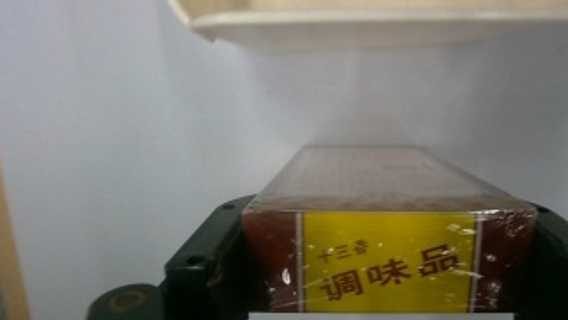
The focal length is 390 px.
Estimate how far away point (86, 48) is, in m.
0.185
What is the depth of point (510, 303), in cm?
8.2
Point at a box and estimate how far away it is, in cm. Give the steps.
Pixel: (384, 235)
Opposite edges: (244, 229), (531, 229)
Size in the image = 531 - 244 = 287 px
Physical size: about 5.8 cm
Distance = focal length * physical size / size in the image = 390 * 5.8 / 287 = 7.9 cm
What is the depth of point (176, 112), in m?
0.192
